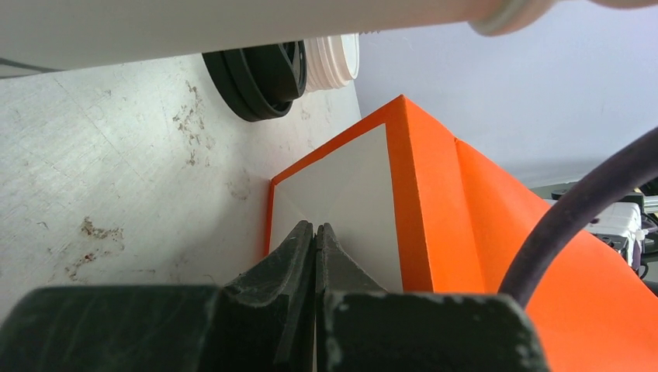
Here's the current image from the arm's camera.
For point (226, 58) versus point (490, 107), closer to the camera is point (226, 58).
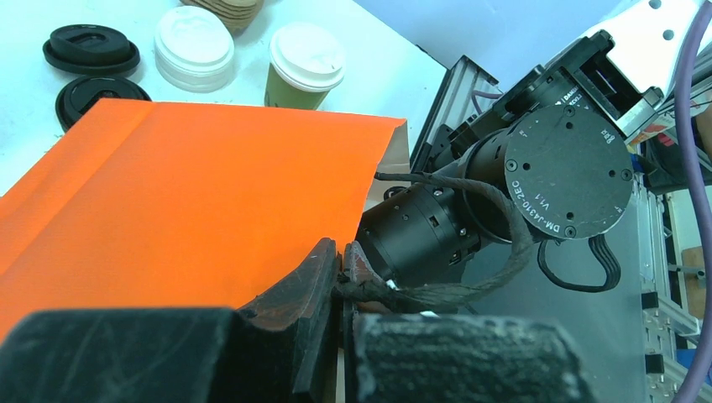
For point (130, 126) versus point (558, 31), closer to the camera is point (130, 126).
